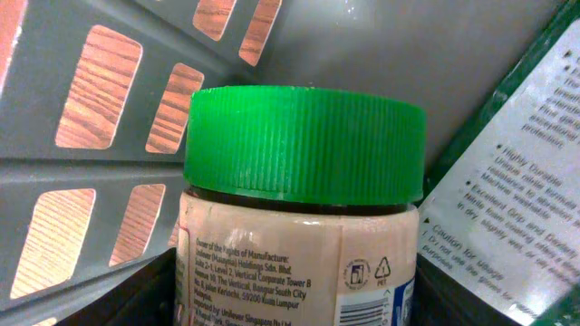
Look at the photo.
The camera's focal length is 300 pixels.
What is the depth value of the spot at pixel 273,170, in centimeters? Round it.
Maybe 6 cm.
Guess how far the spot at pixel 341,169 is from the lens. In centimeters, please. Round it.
6 cm.
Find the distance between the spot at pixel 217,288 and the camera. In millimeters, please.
Roughly 64 mm from the viewpoint.
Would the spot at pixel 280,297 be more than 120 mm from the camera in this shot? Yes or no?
No.
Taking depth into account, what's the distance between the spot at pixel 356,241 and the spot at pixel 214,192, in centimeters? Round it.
Roughly 3 cm.
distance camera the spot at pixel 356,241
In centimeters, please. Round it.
Close to 6 cm.
